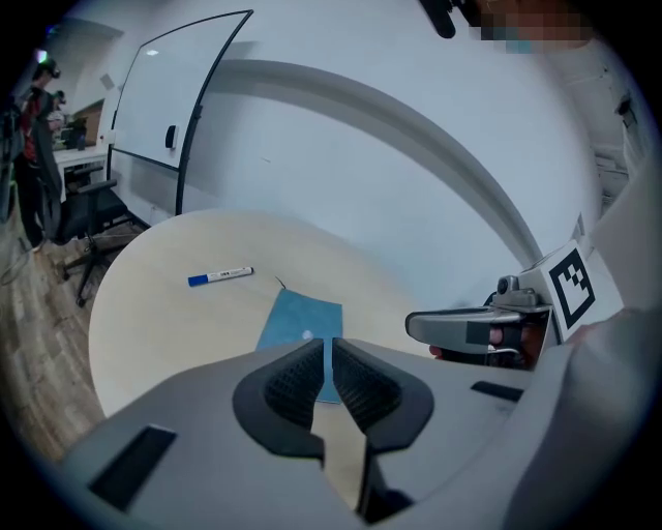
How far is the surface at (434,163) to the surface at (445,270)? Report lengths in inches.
29.0 in.
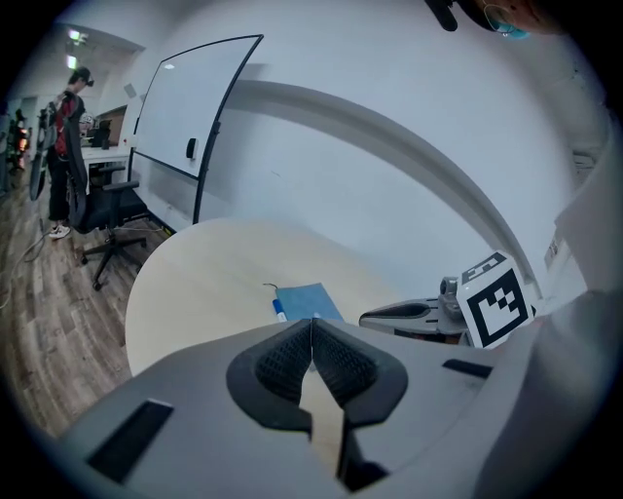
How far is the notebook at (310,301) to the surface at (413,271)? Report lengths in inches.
37.5 in.
